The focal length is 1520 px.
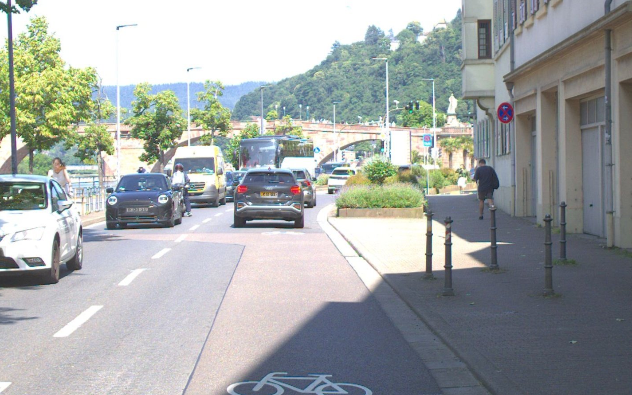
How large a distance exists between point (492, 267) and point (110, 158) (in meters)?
56.0

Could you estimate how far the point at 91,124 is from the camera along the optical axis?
76849mm

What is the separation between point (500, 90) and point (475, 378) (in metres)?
40.8

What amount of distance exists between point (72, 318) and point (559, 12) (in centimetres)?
2241

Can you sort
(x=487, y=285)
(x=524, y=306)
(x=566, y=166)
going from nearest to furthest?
(x=524, y=306) < (x=487, y=285) < (x=566, y=166)

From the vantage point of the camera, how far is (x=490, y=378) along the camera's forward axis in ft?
36.1

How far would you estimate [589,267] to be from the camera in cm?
2026

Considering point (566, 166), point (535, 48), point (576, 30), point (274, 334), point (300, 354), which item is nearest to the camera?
point (300, 354)

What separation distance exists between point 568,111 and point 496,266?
1513 cm

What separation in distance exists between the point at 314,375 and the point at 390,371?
671mm

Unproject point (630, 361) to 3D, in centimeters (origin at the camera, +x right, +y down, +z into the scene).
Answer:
(229, 119, 1113)

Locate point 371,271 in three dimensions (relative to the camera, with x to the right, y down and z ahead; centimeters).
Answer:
(78, 103, 2129)

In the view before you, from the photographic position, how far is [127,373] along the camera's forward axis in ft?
36.3

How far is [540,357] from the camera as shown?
11657 mm

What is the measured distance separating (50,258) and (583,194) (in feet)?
48.6

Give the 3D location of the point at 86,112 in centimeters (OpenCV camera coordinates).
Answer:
(-946, -347, 6236)

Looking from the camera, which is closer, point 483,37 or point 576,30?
point 576,30

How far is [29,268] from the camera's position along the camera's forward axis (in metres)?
19.7

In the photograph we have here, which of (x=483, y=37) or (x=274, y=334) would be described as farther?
(x=483, y=37)

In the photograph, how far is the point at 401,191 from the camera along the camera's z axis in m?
44.3

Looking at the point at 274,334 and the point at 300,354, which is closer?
the point at 300,354

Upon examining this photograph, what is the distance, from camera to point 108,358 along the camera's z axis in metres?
11.8

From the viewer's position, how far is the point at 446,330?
1409 centimetres
